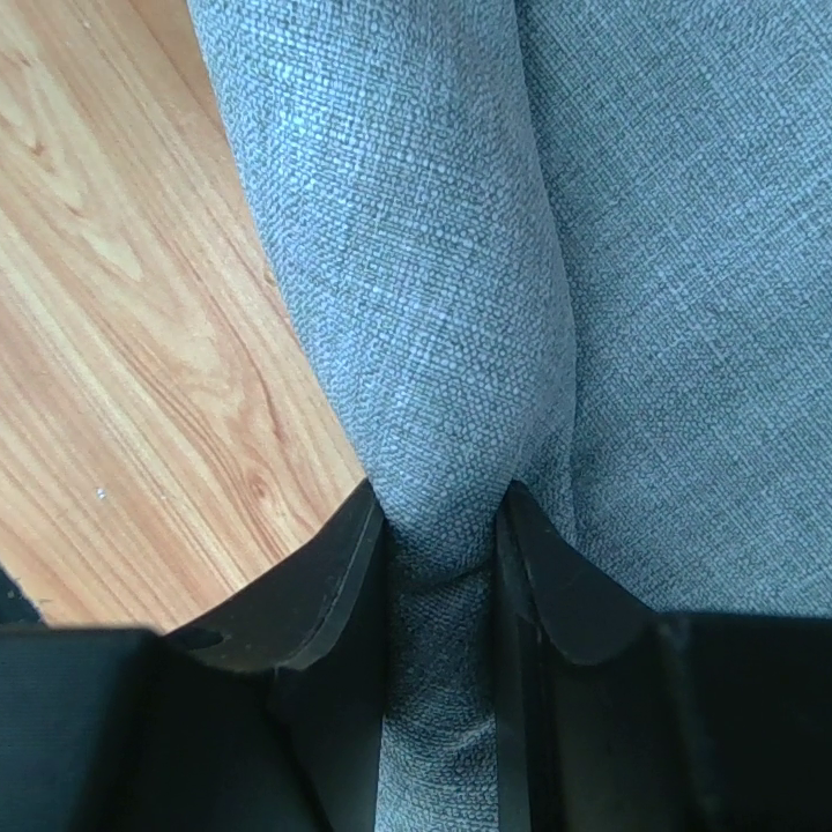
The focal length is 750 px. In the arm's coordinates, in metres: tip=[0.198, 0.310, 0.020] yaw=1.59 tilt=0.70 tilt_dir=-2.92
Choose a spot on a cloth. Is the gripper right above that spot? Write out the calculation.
Cloth: at (702, 284)
Going straight down, the gripper lands at: (434, 499)
Gap right in the image: about 0.051 m
Gap up in the image: about 0.042 m
Image right, in the arm's axes = (cos(yaw), sin(yaw)) = (cos(1.59), sin(1.59)) = (-0.019, 1.000)
Image up, in the arm's axes = (-sin(yaw), cos(yaw)) = (-1.000, -0.019)
Move = gap right * image right + gap up * image up = 0.051 * (-0.019, 1.000) + 0.042 * (-1.000, -0.019) = (-0.043, 0.050) m
New position = tip + move = (0.198, 0.310) + (-0.043, 0.050) = (0.155, 0.360) m
Distance to move = sqrt((-0.043)^2 + 0.050^2) = 0.066 m
Lined up (within 0.02 m)? 0.066 >= 0.02, so no
